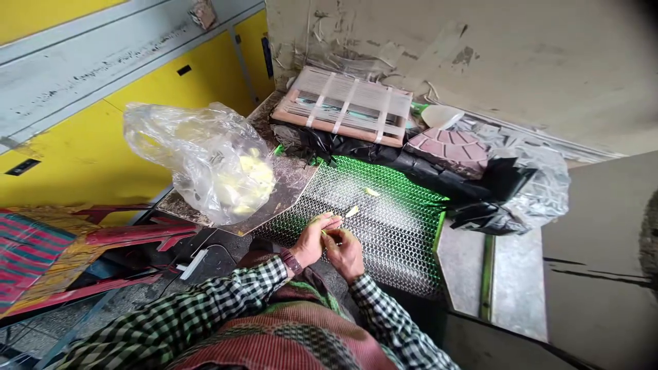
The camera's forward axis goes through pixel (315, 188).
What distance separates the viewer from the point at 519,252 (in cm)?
46.8

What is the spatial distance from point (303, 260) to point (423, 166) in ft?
1.256

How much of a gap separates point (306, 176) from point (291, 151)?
0.103 m

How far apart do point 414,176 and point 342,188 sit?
200mm

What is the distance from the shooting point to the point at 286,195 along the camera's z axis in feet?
1.519

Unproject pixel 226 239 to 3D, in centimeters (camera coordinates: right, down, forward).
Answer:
(-65.2, 49.4, 118.9)

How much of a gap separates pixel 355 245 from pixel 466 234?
38.2 centimetres

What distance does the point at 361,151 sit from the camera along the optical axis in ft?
1.254

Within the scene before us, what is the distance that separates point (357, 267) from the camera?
0.317 meters

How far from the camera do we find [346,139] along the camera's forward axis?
37.8 cm

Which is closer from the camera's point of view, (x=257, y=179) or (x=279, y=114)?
(x=279, y=114)

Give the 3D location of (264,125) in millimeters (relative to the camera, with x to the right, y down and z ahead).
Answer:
(-163, -267, 521)

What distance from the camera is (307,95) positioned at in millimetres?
407

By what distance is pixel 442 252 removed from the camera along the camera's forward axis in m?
0.443

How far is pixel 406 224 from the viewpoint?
0.498 m

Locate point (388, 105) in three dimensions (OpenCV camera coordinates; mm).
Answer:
(179, -268, 395)

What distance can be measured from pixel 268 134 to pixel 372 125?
30.4cm

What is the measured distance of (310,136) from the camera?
15.08 inches

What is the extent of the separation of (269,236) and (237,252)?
0.924 metres
